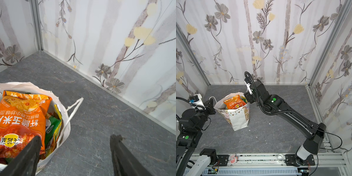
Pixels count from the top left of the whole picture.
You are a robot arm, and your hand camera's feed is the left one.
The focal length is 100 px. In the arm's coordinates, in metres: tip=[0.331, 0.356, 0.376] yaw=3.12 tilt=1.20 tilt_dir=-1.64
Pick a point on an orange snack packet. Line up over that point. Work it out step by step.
Orange snack packet: at (15, 121)
Spot straight below the gripper: (62, 169)
Gap right in the image ~ -0.108 m
Gap up in the image ~ 0.059 m
Image right, in the arm's axes = (cos(yaw), sin(yaw)) = (cos(3.12), sin(3.12)) = (-1.000, 0.022)
Image up, in the arm's axes = (-sin(yaw), cos(yaw)) = (-0.022, -1.000)
Move = gap right * image right + gap up * image up = -0.108 * (-1.000, 0.022) + 0.059 * (-0.022, -1.000) = (0.107, -0.061) m
New position = tip + move = (0.331, 0.356) + (0.107, -0.061) = (0.438, 0.295) m
Length of the move = sqrt(0.107**2 + (-0.061)**2) = 0.123 m
Lined up before the move (within 0.02 m)? 0.123 >= 0.02, so no
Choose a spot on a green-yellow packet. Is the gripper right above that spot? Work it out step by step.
Green-yellow packet: at (53, 129)
Spot straight below the gripper: (62, 169)
Gap right in the image ~ -0.032 m
Gap up in the image ~ 0.060 m
Image right, in the arm's axes = (cos(yaw), sin(yaw)) = (cos(3.12), sin(3.12)) = (-1.000, 0.022)
Image up, in the arm's axes = (-sin(yaw), cos(yaw)) = (-0.022, -1.000)
Move = gap right * image right + gap up * image up = -0.032 * (-1.000, 0.022) + 0.060 * (-0.022, -1.000) = (0.031, -0.061) m
New position = tip + move = (0.331, 0.356) + (0.031, -0.061) = (0.362, 0.295) m
Length of the move = sqrt(0.031**2 + (-0.061)**2) = 0.068 m
Lined up (within 0.02 m)? 0.068 >= 0.02, so no
